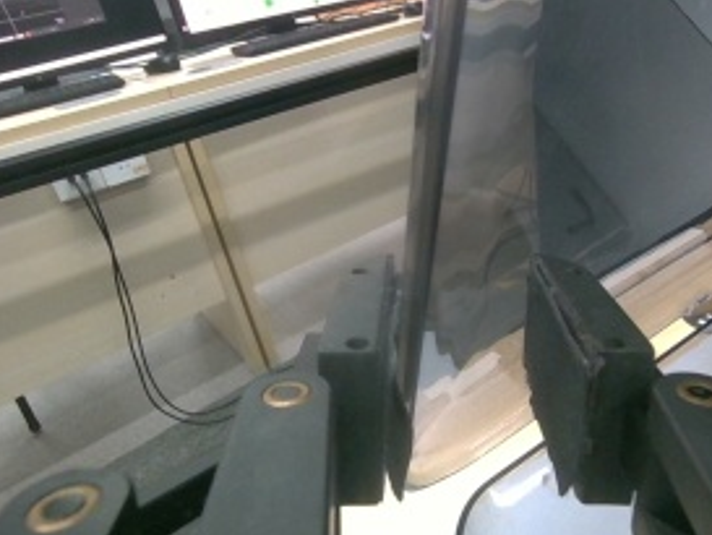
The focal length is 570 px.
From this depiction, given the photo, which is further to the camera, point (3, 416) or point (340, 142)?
point (3, 416)

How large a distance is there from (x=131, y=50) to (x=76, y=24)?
120 mm

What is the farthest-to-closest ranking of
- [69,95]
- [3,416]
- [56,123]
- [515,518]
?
[3,416]
[69,95]
[56,123]
[515,518]

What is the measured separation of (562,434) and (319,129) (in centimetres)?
133.5

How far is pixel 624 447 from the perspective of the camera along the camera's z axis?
2.90 inches

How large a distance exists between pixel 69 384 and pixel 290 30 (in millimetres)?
1142

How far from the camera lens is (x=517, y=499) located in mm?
136

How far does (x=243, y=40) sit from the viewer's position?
1503 millimetres

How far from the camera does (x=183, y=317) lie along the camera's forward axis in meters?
1.326

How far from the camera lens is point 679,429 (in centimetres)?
6.0

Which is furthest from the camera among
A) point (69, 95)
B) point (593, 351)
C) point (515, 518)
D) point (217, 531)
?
point (69, 95)

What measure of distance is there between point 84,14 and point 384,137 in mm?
740

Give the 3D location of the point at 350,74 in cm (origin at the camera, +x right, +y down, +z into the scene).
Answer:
(-0.7, -32.0, 94.4)

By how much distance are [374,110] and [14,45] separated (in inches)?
31.83

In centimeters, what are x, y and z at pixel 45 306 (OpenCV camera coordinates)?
(-60.6, 7.7, 116.8)

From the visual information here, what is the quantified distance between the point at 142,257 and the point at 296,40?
0.630m

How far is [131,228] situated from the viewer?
3.937ft

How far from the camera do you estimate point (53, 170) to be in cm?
78.5

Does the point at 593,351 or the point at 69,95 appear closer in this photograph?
the point at 593,351

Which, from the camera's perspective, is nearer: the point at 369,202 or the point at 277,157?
the point at 277,157

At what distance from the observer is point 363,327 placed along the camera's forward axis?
0.081 metres

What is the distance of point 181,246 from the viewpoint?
4.179 ft

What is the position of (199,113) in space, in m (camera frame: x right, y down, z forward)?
(-0.226, -0.224, 0.849)
